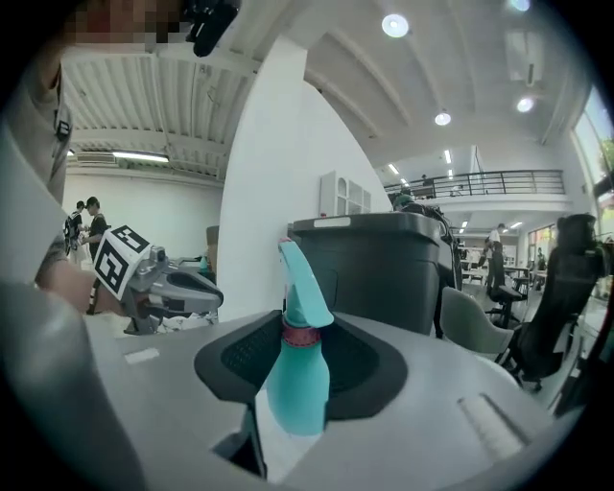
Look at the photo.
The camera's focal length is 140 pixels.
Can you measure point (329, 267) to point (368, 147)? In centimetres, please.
619 centimetres.
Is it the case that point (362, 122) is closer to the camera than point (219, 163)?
No.
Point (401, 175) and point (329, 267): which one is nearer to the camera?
Point (329, 267).
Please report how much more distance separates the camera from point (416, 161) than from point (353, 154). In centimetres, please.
194 centimetres.
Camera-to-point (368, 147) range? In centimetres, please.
479 centimetres.
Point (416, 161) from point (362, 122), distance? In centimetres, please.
245 centimetres.
